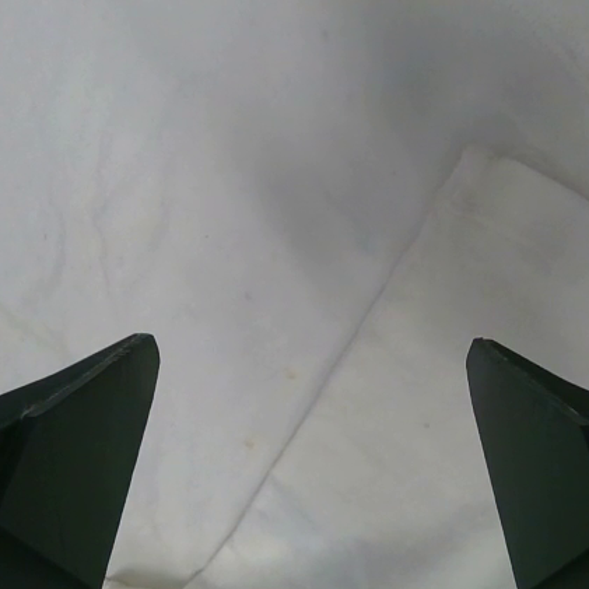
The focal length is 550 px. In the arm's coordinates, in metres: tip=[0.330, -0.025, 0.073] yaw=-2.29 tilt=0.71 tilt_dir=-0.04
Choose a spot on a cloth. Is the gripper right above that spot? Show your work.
Cloth: pixel (199, 148)
Spot straight below the gripper: (386, 289)
Gap right in the image ≈ -0.080 m
Gap up in the image ≈ 0.044 m
Image right, in the arm's axes = (cos(yaw), sin(yaw)) = (cos(-2.29), sin(-2.29)) = (-0.659, -0.752)
Image up, in the arm's axes = (-sin(yaw), cos(yaw)) = (0.752, -0.659)
Move = gap right * image right + gap up * image up = -0.080 * (-0.659, -0.752) + 0.044 * (0.752, -0.659) = (0.086, 0.031) m
Target = tip + move = (0.330, -0.025) + (0.086, 0.031) = (0.416, 0.006) m
Distance to move = sqrt(0.086^2 + 0.031^2) = 0.091 m
Lined up (within 0.02 m)? 0.091 >= 0.02, so no
